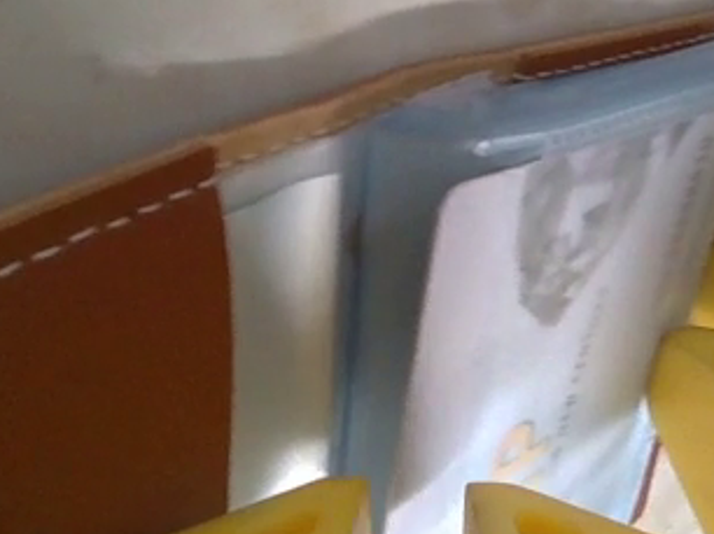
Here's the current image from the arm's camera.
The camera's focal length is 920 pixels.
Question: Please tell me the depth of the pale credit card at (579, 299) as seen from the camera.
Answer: I'd say 11.1 cm.

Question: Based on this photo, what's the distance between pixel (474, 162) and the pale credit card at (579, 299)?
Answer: That's roughly 3.2 cm.

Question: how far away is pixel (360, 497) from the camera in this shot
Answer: About 8.7 cm from the camera.

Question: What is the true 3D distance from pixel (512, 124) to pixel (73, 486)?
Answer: It comes to 5.2 cm.

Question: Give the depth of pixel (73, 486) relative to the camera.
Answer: Pixel (73, 486) sits about 8.1 cm away.

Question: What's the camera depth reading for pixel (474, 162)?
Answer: 8.7 cm or so.

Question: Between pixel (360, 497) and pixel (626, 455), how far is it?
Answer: 7.0 cm or so.

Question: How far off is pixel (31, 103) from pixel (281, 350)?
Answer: They're about 3.7 cm apart.

